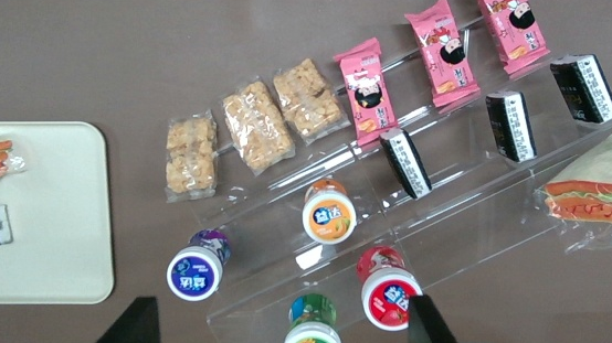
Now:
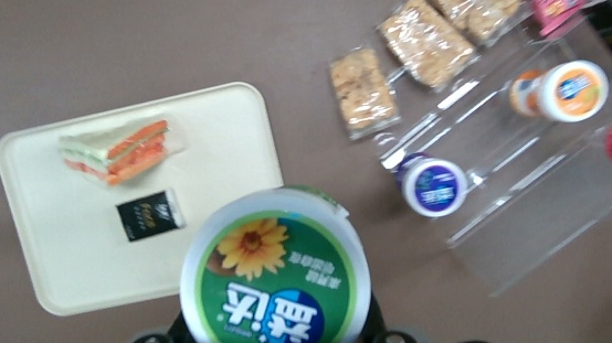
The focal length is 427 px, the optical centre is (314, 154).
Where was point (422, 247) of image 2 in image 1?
[229, 305]
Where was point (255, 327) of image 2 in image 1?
out of view
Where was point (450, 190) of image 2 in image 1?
[203, 280]
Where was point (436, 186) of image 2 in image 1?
[192, 274]
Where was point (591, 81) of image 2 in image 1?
[343, 213]
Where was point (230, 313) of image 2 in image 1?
out of view
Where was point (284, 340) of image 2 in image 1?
out of view
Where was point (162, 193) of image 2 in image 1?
out of view
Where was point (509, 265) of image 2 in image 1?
hidden
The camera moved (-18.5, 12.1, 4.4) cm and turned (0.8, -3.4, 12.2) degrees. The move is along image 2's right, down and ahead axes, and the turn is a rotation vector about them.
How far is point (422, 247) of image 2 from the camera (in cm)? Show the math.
In image 1: (229, 305)
Lens distortion: small
Without the rotation = (229, 305) rotated by (-0.8, 3.4, -12.2) degrees = (289, 322)
Shift in x = 289 - 422 = -133 px
Pixels from centre = 289 - 314 = -25 px
Depth = (focal length * move right - pixels from centre * move ahead) / shift = (427 * (-18.5) - (-25) * 4.4) / (-133) = (-7899.5 - (-110)) / (-133) = -7789.5 / (-133) = 58.6 cm
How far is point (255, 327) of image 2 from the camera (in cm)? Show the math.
In image 1: out of view, so can't triangulate
Estimated depth: about 11.6 cm
